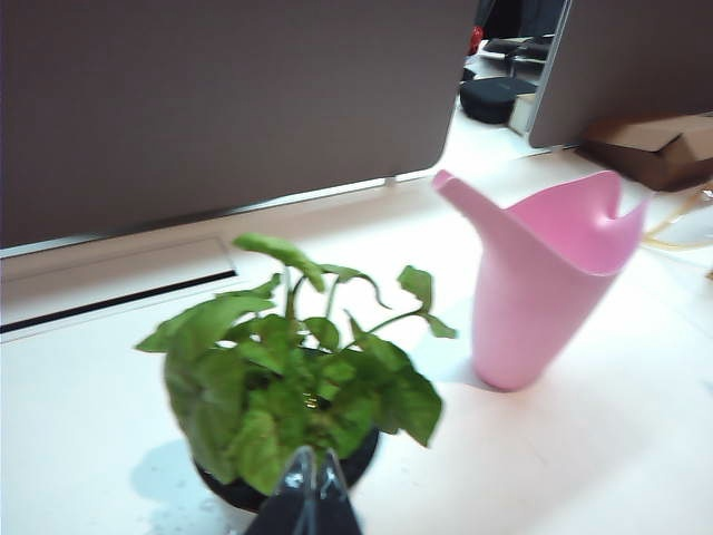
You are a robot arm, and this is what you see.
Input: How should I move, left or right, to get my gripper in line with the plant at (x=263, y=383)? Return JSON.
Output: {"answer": "left"}
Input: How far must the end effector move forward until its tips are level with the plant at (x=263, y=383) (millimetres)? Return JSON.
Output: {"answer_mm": 151}
